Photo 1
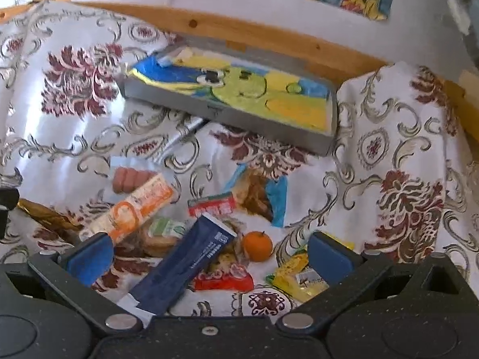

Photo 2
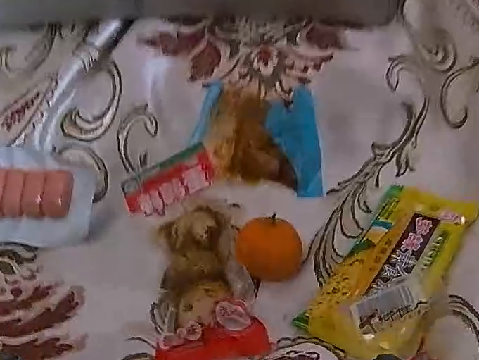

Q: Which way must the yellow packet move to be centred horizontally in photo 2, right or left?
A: Left.
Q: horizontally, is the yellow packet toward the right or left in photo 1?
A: Left.
